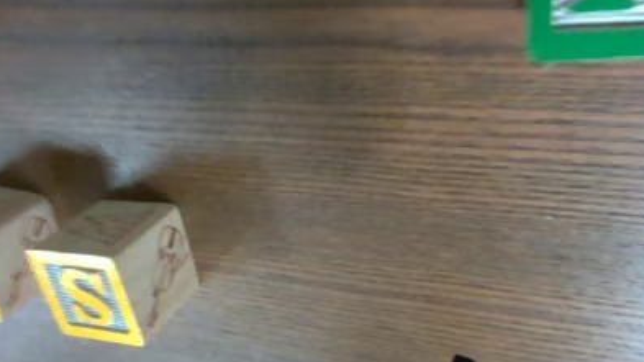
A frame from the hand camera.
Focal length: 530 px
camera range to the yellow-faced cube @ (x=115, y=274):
5.4 inches.
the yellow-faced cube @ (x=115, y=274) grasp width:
1.6 inches.
